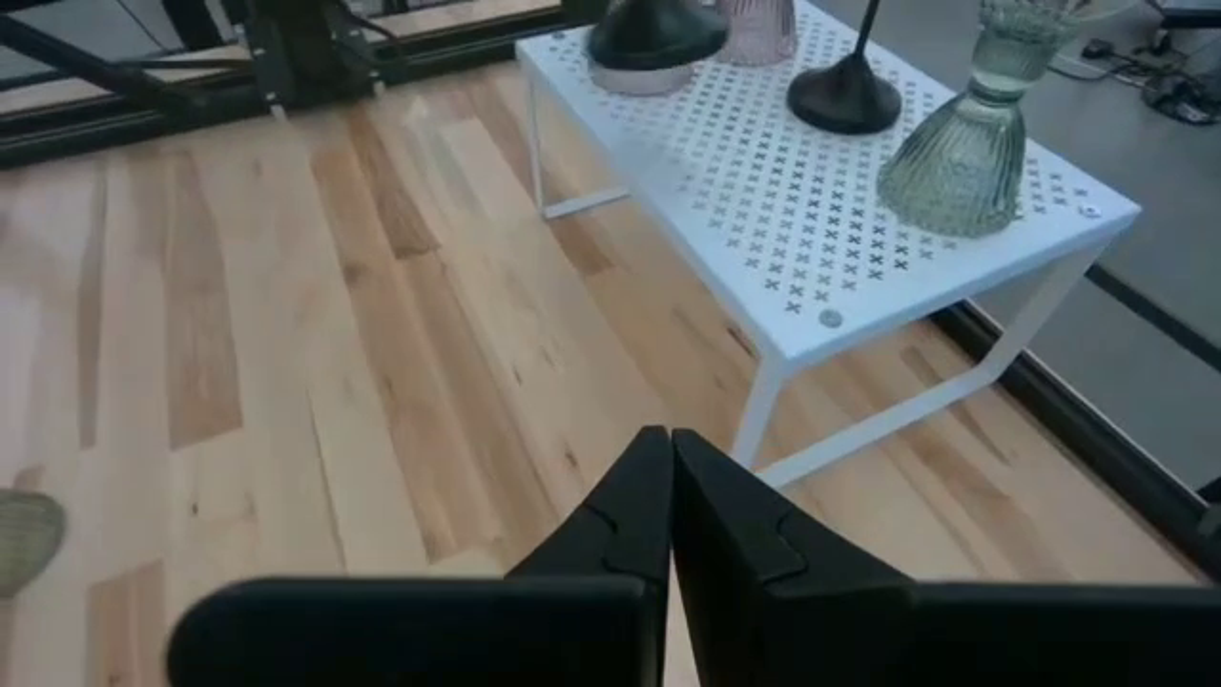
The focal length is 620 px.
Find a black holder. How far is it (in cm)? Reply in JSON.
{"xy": [842, 98], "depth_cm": 37.0}
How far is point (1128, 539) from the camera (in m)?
0.373
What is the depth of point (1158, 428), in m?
1.450
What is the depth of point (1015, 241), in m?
0.311
